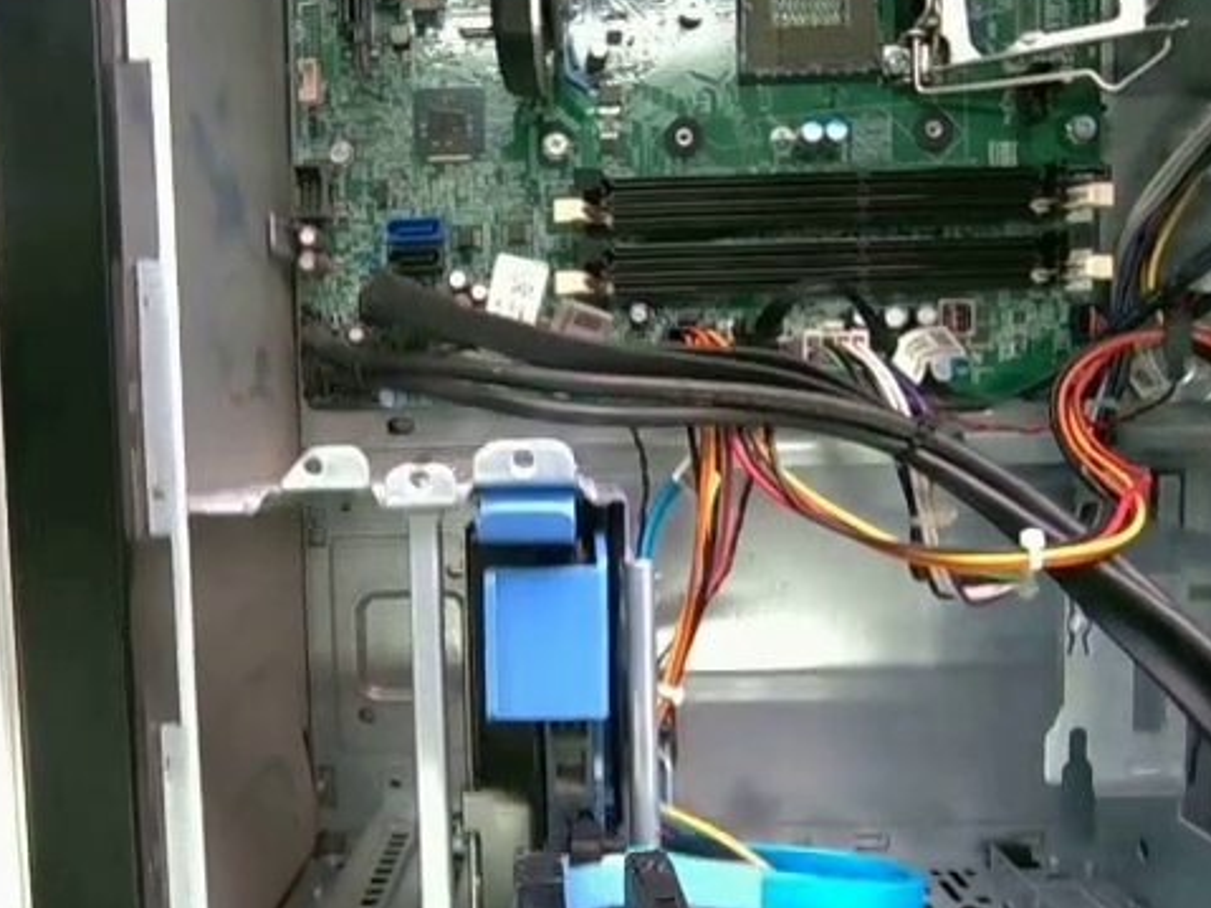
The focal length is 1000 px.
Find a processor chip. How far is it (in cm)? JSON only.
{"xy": [812, 21], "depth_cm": 29.9}
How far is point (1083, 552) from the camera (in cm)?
22.1
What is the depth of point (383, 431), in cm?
32.0
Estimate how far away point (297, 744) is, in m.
0.31
